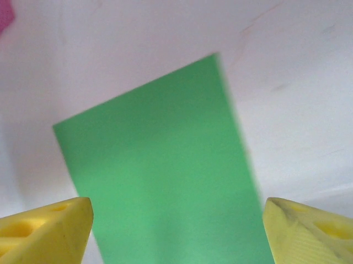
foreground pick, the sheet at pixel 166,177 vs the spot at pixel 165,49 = the spot at pixel 165,49
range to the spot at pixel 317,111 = 123 millimeters
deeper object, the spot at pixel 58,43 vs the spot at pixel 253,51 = the spot at pixel 58,43
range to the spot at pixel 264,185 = 147 millimeters
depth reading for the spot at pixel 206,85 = 150 millimeters
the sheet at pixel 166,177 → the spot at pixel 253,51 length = 115 millimeters
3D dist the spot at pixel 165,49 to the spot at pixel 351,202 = 153 millimeters
